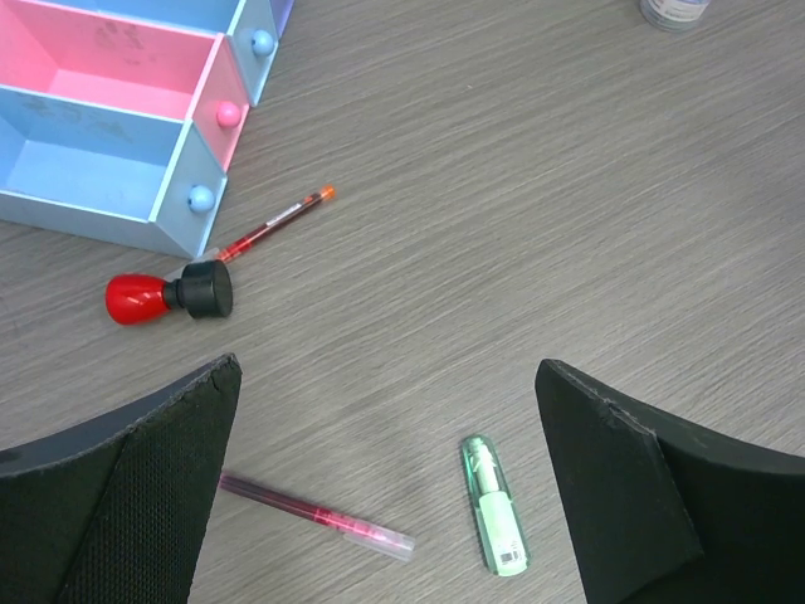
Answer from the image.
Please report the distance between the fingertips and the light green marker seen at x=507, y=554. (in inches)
8.5 in

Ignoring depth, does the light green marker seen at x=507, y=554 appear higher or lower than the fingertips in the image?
lower

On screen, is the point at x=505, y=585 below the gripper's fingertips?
yes

